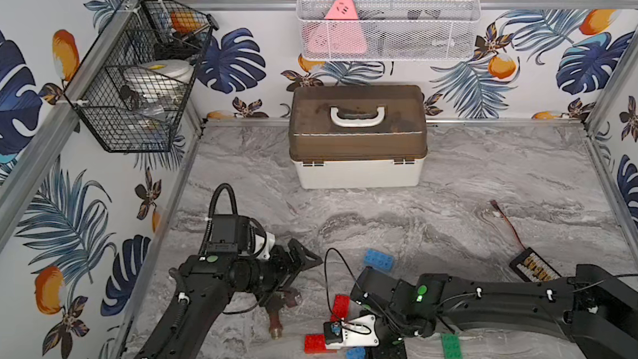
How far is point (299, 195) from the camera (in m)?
1.079
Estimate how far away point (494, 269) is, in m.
0.947
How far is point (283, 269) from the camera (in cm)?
73.9
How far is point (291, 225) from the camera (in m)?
1.026
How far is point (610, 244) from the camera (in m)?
0.990
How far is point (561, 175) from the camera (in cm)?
112.1
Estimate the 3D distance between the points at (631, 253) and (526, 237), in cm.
24.8
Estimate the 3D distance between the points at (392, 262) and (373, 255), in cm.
4.6
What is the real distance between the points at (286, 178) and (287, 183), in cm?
1.7
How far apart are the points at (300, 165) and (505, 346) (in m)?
0.586
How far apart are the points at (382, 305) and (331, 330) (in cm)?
11.2
